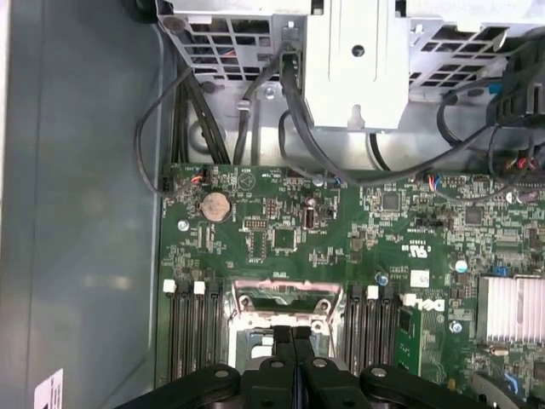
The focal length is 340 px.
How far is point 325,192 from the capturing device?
0.783 ft

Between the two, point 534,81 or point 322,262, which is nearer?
point 534,81

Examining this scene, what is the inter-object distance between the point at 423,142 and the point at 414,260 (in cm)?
8.7

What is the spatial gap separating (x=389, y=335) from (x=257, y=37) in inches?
8.20

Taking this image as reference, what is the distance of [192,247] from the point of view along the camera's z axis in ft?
0.790

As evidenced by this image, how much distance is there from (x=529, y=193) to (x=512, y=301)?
75 mm

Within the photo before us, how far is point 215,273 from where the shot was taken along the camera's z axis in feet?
0.788

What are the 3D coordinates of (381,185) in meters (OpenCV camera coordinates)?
(0.078, -0.016, 0.238)

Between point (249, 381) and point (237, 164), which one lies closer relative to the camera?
point (249, 381)

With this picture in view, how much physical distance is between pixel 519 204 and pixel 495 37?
12.1cm

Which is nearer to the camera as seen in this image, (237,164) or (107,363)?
(107,363)

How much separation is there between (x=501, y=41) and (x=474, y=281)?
154mm

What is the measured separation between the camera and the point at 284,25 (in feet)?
0.558

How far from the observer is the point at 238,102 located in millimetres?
250

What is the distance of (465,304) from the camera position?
0.771 feet

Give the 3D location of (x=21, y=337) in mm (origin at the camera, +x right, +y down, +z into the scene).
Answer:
(-86, 45, 115)

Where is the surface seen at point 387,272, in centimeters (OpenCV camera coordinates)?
(8.2, 4.5, 23.7)

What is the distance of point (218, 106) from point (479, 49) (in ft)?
0.566

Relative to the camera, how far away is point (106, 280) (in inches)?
6.79

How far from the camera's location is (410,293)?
9.28 inches

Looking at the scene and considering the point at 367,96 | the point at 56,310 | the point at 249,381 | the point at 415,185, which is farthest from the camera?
the point at 415,185

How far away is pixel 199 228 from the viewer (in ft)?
0.789

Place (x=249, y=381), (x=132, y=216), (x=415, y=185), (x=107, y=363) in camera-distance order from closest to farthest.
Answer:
(x=249, y=381) → (x=107, y=363) → (x=132, y=216) → (x=415, y=185)
